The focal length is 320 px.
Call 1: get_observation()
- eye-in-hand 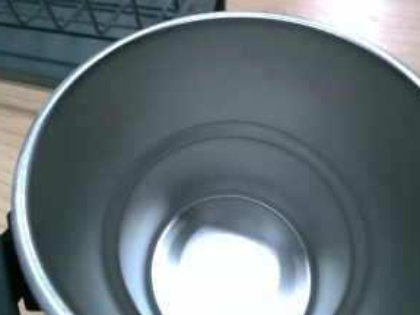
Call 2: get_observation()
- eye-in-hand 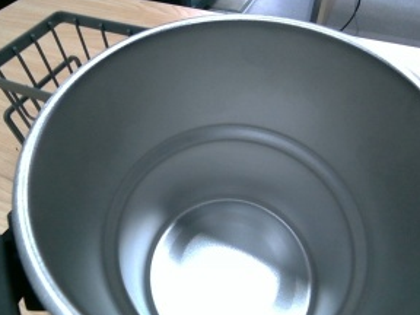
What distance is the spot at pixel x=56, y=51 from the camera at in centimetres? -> 41.0 cm or so.
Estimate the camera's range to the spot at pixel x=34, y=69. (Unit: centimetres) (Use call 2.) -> That's 38.9 cm.
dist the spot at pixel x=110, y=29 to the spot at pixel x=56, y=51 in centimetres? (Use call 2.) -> Best guess: 20.9 cm.
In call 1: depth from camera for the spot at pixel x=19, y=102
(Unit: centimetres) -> Maybe 21.1 cm.
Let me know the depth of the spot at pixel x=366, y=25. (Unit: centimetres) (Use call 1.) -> That's 23.8 cm.
